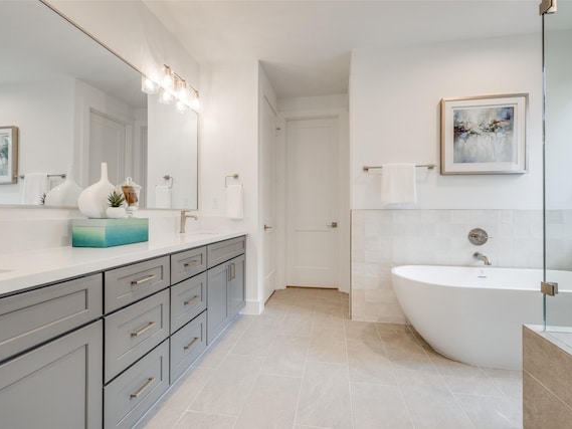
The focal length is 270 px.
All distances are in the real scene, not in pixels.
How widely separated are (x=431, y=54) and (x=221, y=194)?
7.70 ft

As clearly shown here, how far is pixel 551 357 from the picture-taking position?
1.03m

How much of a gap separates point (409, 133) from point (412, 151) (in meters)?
0.17

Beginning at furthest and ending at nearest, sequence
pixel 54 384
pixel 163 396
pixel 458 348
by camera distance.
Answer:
pixel 458 348 → pixel 163 396 → pixel 54 384

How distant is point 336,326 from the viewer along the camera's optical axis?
2.43 metres

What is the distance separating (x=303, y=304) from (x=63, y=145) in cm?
249

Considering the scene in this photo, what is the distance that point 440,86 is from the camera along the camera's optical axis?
2478mm

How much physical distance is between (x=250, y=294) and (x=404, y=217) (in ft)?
5.39

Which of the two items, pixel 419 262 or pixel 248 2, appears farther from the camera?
pixel 419 262

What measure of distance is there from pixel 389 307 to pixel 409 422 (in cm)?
129

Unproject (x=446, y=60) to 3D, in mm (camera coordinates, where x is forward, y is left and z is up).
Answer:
(2469, -1450, 1387)

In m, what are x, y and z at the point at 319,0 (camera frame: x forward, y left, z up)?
(1.95, -0.24, 1.53)

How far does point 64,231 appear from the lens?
1.43 meters

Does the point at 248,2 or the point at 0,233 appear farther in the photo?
the point at 248,2

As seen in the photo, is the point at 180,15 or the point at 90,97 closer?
the point at 90,97

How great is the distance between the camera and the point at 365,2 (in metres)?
1.97

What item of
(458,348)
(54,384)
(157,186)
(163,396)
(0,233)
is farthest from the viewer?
(157,186)

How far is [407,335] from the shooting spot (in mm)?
2264

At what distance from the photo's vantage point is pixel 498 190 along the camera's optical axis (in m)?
2.41

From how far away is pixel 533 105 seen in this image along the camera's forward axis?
2.36m

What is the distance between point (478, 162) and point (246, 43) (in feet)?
7.53

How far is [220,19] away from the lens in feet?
7.01

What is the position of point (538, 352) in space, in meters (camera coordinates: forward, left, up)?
(1.10, -1.01, -0.55)
